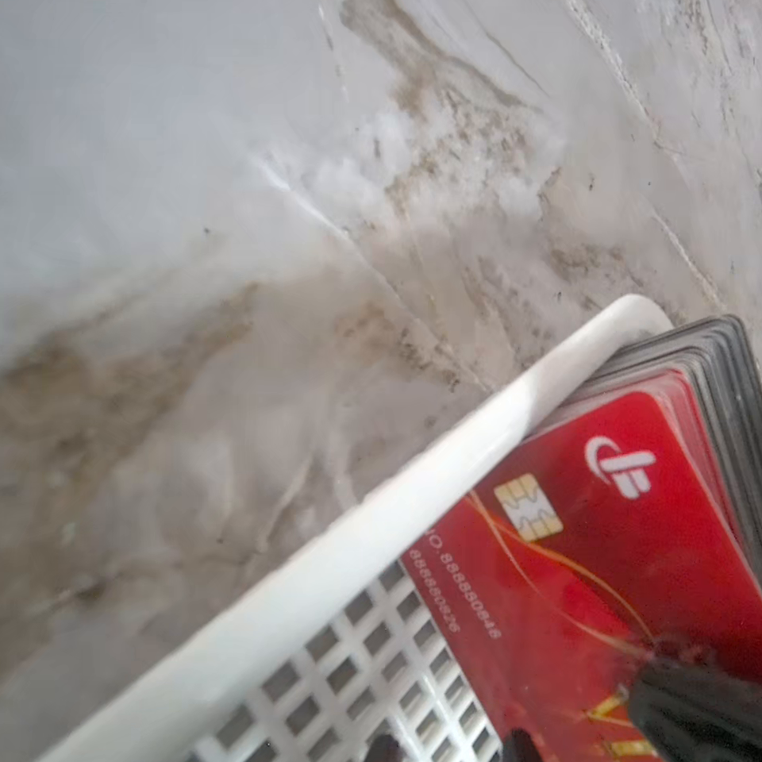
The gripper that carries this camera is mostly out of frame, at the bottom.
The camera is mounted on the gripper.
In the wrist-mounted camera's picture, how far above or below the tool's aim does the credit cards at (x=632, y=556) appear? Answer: up by 3.3 cm
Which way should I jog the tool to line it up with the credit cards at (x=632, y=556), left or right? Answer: right
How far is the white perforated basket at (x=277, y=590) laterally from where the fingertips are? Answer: left by 1.9 cm
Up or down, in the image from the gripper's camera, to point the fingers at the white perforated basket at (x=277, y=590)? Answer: up
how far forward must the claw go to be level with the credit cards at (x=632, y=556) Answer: 1.2 cm
